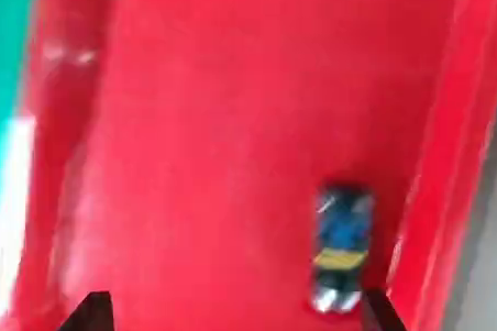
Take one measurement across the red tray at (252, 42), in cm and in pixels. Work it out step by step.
True span ~ 26.1 cm
Edge pixels: (24, 100), (480, 164)
Span in the image = sqrt((480 - 24)**2 + (164 - 100)**2) = 460 px
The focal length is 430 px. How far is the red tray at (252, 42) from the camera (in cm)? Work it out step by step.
Distance = focal length * true span / span in the image = 430 * 26.1 / 460 = 24.4 cm
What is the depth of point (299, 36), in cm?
26.0
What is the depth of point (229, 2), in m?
0.26
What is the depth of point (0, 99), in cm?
27.8
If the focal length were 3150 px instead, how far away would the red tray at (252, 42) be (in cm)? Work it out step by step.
Distance = focal length * true span / span in the image = 3150 * 26.1 / 460 = 178.7 cm
